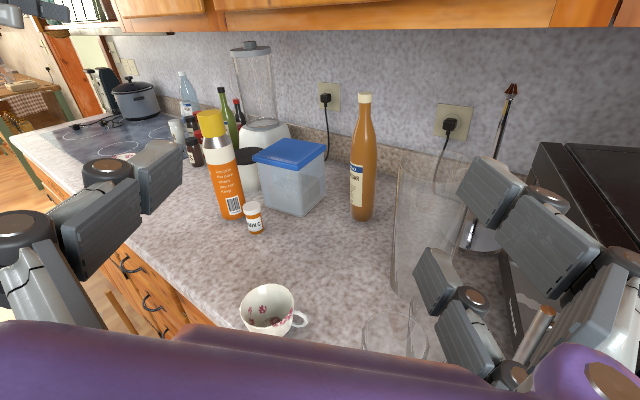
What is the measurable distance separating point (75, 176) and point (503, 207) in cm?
131.3

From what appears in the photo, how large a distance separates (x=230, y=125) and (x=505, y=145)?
87.4 cm

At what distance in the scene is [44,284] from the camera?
6.3cm

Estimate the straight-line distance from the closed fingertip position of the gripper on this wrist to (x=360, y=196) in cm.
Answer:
55.1

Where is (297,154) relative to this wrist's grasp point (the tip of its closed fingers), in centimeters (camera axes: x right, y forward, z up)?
(-5.3, 57.7, 10.7)

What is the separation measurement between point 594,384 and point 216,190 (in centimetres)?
74.2

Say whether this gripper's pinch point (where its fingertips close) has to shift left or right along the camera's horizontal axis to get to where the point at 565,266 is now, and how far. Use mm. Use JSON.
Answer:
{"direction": "right", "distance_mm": 70}

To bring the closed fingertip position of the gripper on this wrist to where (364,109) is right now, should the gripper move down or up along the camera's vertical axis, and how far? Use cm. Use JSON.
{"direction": "up", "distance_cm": 17.7}

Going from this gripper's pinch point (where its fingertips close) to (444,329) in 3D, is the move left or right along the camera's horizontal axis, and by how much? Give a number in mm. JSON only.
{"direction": "right", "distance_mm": 56}

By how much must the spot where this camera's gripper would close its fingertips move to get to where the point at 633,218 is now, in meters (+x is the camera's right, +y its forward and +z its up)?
(0.304, 0.143, -0.021)

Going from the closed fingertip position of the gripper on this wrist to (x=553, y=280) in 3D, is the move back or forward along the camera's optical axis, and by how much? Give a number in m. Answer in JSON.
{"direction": "back", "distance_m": 0.059}

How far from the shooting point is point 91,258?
0.086 meters

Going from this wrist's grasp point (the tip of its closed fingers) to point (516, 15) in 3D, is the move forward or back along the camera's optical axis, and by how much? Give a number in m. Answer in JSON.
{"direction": "forward", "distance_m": 0.193}

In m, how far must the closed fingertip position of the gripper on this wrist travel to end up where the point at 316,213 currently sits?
0.630

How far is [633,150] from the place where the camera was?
409 millimetres

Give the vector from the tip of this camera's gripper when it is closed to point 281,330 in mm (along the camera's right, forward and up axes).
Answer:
(-58, 310, -202)

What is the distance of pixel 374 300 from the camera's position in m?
0.539

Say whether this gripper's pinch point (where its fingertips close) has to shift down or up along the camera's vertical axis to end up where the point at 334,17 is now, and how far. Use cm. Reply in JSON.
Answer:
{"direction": "up", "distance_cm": 28.7}

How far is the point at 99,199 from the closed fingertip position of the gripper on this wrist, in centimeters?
8.7

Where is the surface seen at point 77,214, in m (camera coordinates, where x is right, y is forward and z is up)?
(-0.066, 0.082, -0.004)
